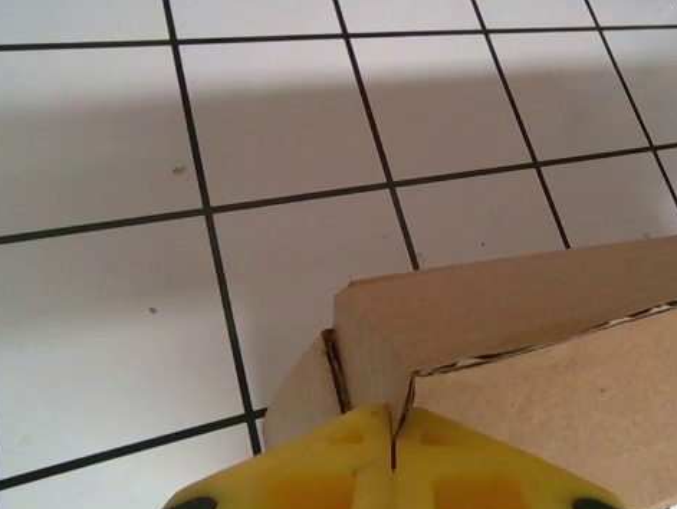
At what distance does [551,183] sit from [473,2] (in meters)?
0.138

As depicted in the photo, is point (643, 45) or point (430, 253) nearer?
point (430, 253)

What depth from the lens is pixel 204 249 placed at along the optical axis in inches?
10.96

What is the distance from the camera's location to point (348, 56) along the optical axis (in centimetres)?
33.4

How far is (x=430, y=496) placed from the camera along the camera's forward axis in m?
0.067

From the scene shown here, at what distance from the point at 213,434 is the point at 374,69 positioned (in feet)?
0.719

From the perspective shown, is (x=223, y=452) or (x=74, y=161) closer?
(x=223, y=452)

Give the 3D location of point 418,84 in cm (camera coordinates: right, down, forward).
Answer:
(4.9, -10.4, 34.0)

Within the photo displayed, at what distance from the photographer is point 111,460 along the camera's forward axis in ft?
0.794

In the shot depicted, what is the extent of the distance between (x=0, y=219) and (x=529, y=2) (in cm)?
35.3

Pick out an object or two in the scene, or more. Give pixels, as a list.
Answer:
- box [613, 371]

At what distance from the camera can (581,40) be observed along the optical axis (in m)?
0.389

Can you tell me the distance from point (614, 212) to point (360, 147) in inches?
6.65

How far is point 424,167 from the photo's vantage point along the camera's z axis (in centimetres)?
32.3

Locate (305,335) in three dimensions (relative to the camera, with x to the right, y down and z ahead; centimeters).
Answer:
(-1.5, 3.9, 27.7)

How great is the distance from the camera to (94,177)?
276mm

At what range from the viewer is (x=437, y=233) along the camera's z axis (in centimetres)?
31.2

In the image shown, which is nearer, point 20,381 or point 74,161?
point 20,381
